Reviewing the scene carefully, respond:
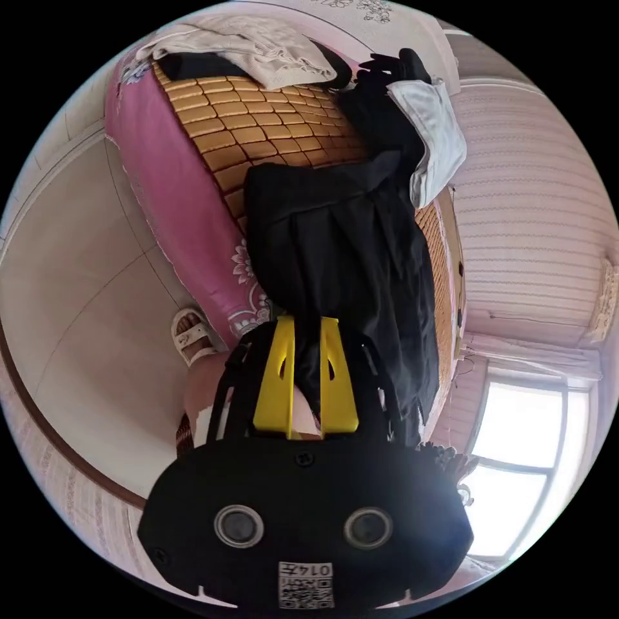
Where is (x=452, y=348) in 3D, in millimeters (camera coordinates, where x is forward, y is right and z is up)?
(1044, 986, -226)

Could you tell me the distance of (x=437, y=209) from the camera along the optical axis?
635mm

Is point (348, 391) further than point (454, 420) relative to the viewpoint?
No

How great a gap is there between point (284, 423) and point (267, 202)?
0.471 feet

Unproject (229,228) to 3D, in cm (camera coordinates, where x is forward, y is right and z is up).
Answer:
(13.2, -6.9, 7.3)

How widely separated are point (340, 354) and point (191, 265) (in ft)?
0.50

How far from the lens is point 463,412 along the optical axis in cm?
131.1

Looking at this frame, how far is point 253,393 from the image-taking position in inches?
2.74

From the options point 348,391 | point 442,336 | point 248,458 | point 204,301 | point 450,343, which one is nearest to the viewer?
point 248,458

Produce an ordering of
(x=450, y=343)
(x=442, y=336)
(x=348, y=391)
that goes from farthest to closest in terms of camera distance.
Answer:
(x=450, y=343)
(x=442, y=336)
(x=348, y=391)

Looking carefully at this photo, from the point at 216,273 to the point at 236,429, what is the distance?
0.14 m

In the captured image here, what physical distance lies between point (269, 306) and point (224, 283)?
0.154 ft

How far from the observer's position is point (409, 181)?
23.8cm

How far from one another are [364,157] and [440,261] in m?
0.58

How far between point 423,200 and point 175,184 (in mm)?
366

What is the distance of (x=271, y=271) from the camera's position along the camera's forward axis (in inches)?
5.43

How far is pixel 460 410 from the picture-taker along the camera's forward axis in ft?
4.40

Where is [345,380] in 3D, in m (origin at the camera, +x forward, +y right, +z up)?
(0.076, 0.014, -0.028)

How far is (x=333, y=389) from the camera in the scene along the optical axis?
2.87 inches

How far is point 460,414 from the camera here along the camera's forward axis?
4.306 feet

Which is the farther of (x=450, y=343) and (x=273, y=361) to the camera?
(x=450, y=343)

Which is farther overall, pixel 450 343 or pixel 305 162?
pixel 450 343

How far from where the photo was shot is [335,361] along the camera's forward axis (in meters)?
0.09
